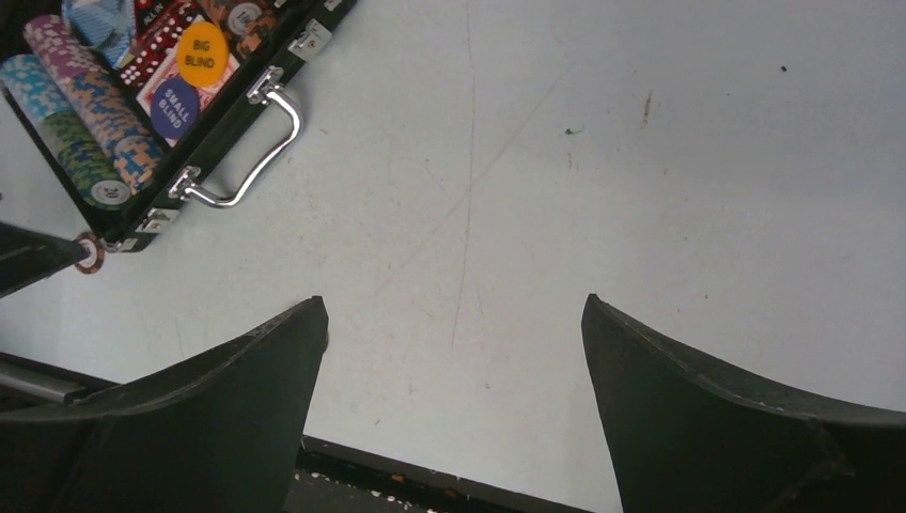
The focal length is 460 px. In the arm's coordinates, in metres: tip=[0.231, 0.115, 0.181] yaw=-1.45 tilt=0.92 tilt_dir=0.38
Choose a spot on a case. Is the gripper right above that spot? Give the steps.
Case: pixel (127, 229)
Going straight down, the gripper lands at: (534, 278)
Offset right in the picture ≈ -0.326 m
Offset up in the picture ≈ 0.037 m
Picture right, in the arm's axes = (cos(yaw), sin(yaw)) = (cos(-1.45), sin(-1.45)) = (0.121, -0.993)
Picture up, in the arm's axes = (-sin(yaw), cos(yaw)) = (0.993, 0.121)
Move = offset right × picture right + offset up × picture up = -0.326 × (0.121, -0.993) + 0.037 × (0.993, 0.121) = (-0.003, 0.328) m
Target = tip + move = (0.231, 0.115) + (-0.003, 0.328) = (0.228, 0.443) m
Distance to move = √((-0.003)² + 0.328²) = 0.328 m
Lined up (within 0.02 m)? 0.328 ≥ 0.02, so no
